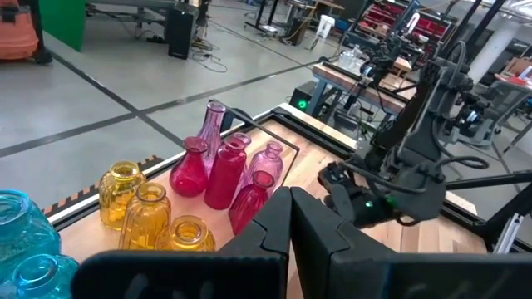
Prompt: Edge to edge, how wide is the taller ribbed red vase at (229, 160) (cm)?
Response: 4.8

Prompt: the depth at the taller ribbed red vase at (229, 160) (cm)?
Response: 43.0

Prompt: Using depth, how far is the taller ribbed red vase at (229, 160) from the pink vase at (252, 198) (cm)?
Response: 7.2

